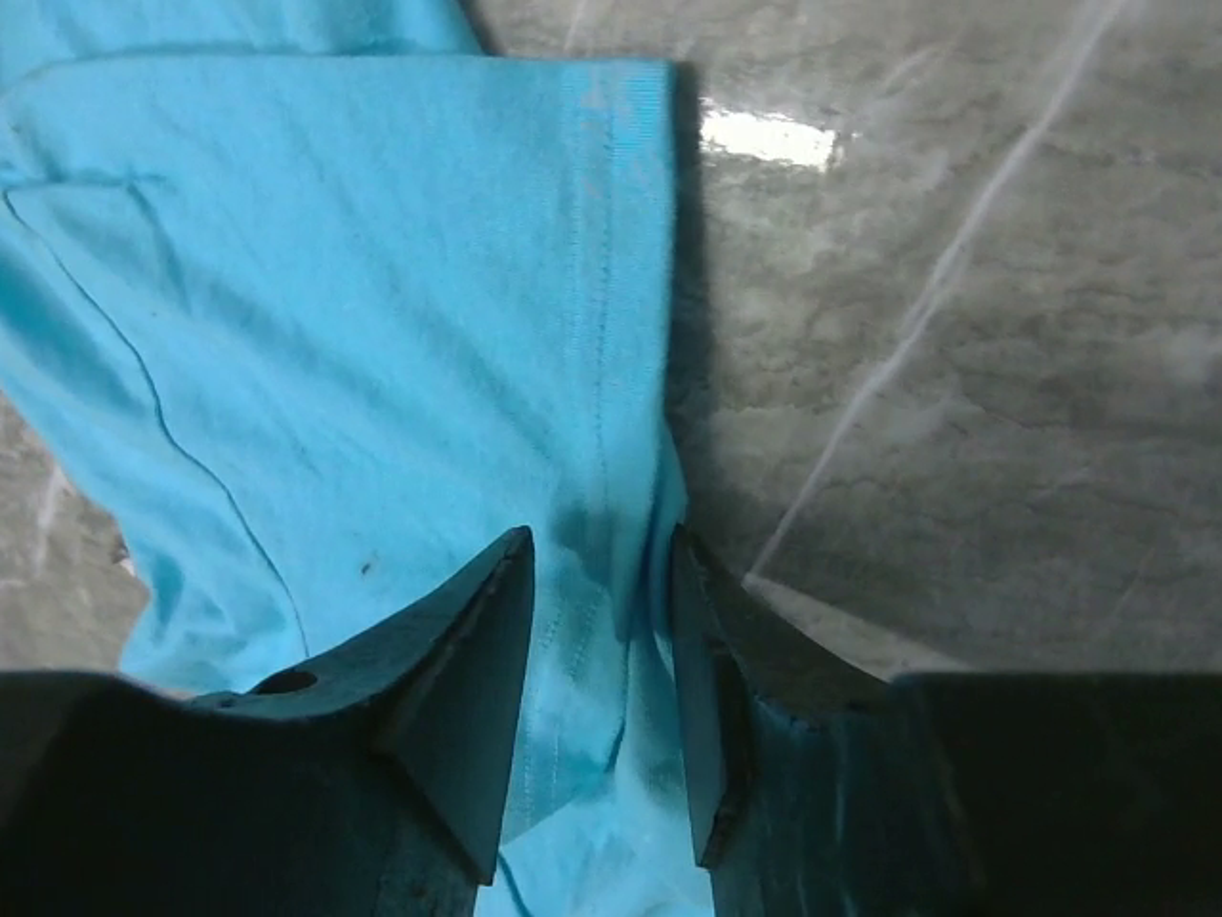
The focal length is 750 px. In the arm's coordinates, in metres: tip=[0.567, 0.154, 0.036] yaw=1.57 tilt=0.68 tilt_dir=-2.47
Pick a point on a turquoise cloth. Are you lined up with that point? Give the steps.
Turquoise cloth: pixel (337, 266)
Going straight down, the gripper lands at: (599, 547)
Offset right in the image ≈ -0.065 m
Offset up in the image ≈ 0.052 m
Image right, in the arm's axes = (cos(yaw), sin(yaw)) = (cos(1.57), sin(1.57)) = (0.001, 1.000)
Image up, in the arm's axes = (-sin(yaw), cos(yaw)) = (-1.000, 0.001)
Move = offset right · image right + offset up · image up = -0.065 · (0.001, 1.000) + 0.052 · (-1.000, 0.001) = (-0.052, -0.065) m
Target = tip + move = (0.567, 0.154) + (-0.052, -0.065) = (0.515, 0.089) m
Length of the move = √((-0.052)² + (-0.065)²) = 0.083 m
Lined up (within 0.02 m)? 0.083 ≥ 0.02, so no
